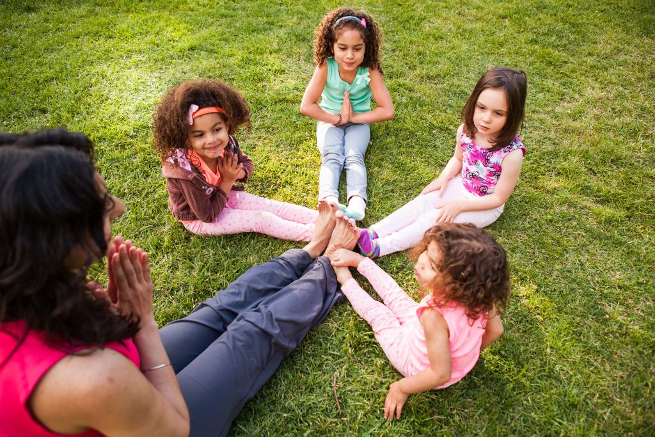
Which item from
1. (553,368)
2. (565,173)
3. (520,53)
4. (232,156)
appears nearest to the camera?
(553,368)

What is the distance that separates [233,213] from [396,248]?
48.8 inches

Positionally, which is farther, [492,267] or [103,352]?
[492,267]

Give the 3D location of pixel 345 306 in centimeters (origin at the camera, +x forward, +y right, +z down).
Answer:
(260, 12, 58)

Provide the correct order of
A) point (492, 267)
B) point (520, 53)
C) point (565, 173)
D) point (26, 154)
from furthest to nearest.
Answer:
1. point (520, 53)
2. point (565, 173)
3. point (492, 267)
4. point (26, 154)

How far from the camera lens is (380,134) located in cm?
383

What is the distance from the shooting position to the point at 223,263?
9.36 feet

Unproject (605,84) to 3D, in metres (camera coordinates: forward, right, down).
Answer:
(4.35, 3.05, -1.47)

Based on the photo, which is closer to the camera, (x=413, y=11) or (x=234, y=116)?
(x=234, y=116)

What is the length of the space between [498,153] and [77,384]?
269 centimetres

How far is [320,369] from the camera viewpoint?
2336 mm

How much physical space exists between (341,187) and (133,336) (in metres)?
2.17

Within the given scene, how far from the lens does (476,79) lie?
4418 mm

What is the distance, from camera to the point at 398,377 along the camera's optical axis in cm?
229

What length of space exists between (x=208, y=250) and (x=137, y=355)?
4.68 ft

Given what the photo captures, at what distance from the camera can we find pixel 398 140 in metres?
3.78

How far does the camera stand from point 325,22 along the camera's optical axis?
10.8 ft

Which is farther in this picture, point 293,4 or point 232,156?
point 293,4

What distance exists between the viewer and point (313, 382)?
2275mm

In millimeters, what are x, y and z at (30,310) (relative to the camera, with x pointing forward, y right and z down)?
(1154, -865, 268)

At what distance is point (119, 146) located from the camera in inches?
147

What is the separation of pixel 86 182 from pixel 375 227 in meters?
2.13

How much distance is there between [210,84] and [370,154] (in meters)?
1.56
